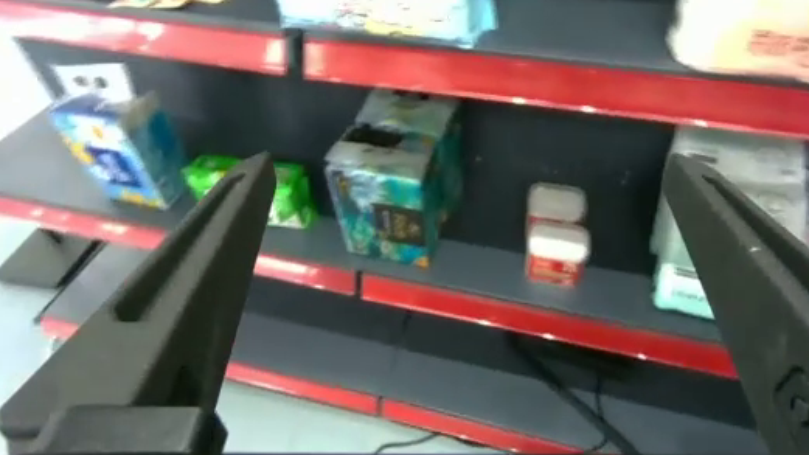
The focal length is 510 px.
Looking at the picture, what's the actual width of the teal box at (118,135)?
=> approximately 15.7 cm
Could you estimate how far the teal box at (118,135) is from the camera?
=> approximately 75.9 cm
